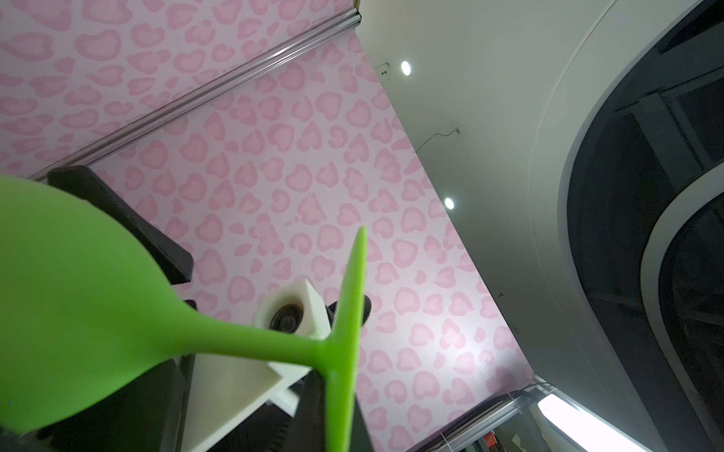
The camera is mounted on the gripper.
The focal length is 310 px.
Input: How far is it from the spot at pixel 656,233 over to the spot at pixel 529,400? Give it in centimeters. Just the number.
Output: 135.7
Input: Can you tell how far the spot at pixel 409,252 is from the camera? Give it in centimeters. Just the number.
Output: 84.8
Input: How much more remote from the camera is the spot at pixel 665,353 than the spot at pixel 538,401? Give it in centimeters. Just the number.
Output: 120.7
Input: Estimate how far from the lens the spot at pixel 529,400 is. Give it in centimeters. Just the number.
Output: 82.4
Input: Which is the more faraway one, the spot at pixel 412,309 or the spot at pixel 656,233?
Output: spot at pixel 656,233
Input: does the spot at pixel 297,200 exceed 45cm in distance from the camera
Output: yes
